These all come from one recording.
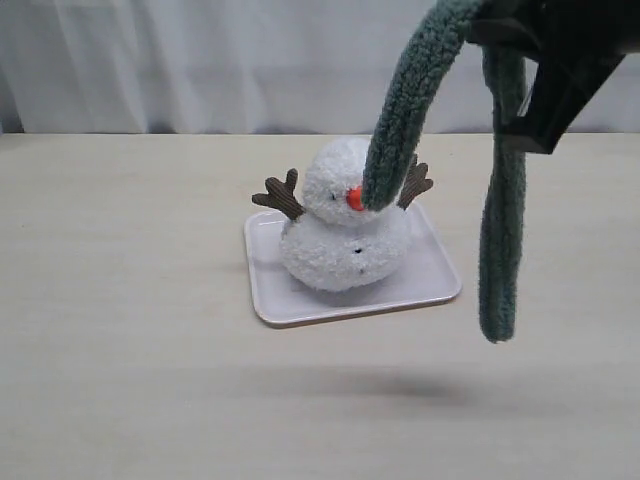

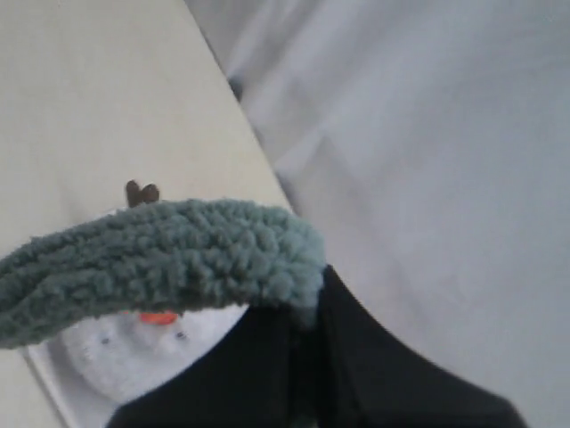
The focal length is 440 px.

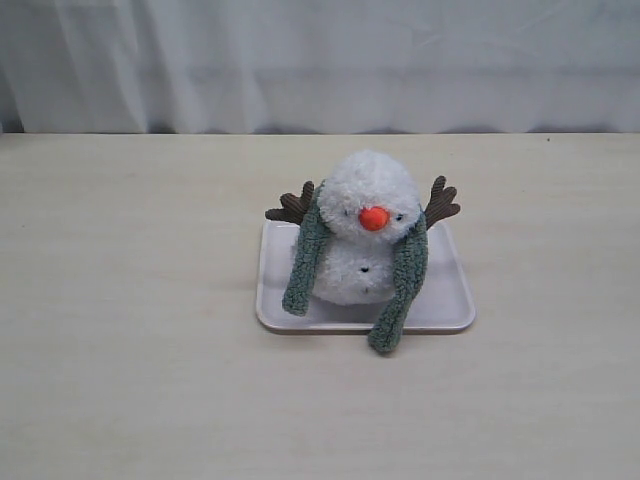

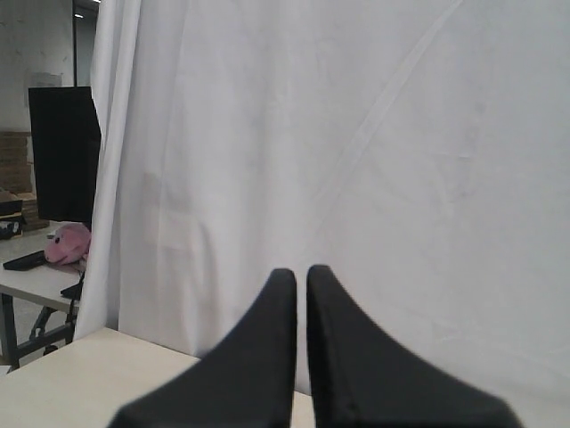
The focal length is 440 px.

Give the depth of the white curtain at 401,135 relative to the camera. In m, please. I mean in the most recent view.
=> 0.671
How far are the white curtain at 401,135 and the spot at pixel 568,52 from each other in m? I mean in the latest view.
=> 0.234
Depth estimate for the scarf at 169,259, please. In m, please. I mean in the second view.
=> 0.092
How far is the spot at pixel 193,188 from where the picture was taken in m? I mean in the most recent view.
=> 0.813
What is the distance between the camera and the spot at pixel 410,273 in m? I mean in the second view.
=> 0.606
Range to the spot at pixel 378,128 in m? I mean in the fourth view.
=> 0.683
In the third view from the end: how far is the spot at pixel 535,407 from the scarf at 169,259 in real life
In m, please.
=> 0.601
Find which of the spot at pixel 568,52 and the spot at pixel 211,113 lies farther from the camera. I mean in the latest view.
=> spot at pixel 211,113
